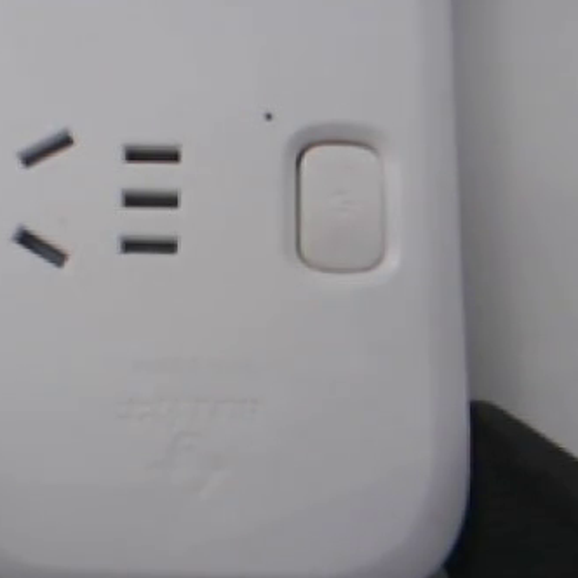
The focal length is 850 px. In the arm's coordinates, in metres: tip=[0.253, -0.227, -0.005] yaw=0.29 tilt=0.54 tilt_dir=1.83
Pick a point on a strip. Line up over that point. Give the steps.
Strip: at (183, 331)
Going straight down, the gripper lands at: (191, 503)
Offset right in the picture ≈ -0.002 m
Offset up in the picture ≈ 0.022 m
Picture right, in the arm's axes = (cos(yaw), sin(yaw)) = (cos(0.29), sin(0.29)) = (0.958, 0.286)
Picture up, in the arm's axes = (-sin(yaw), cos(yaw)) = (-0.286, 0.958)
Move = offset right · picture right + offset up · picture up = -0.002 · (0.958, 0.286) + 0.022 · (-0.286, 0.958) = (-0.008, 0.021) m
Target = tip + move = (0.253, -0.227) + (-0.008, 0.021) = (0.245, -0.206) m
Length of the move = √((-0.008)² + 0.021²) = 0.022 m
Already lined up (within 0.02 m)? 0.022 ≥ 0.02, so no
